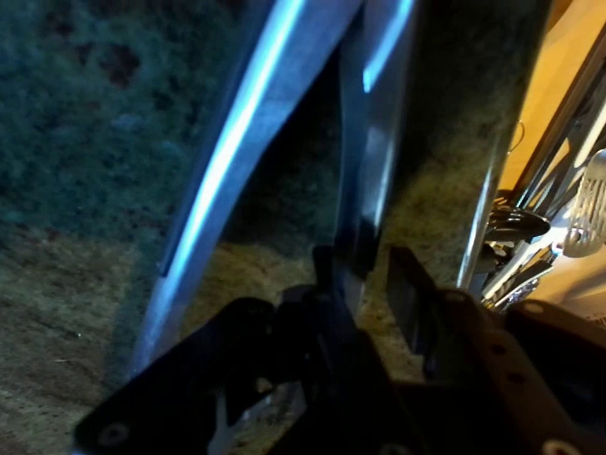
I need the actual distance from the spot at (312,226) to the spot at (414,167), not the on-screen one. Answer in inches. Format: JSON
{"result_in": 1.7}

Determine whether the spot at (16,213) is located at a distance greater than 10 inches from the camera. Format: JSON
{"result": false}

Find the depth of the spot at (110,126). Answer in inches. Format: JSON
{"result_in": 5.1}

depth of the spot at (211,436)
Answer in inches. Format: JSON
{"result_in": 3.7}

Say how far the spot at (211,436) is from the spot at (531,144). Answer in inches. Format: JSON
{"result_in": 16.1}

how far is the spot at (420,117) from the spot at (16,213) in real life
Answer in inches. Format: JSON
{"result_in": 5.3}

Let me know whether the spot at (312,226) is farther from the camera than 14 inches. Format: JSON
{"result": false}

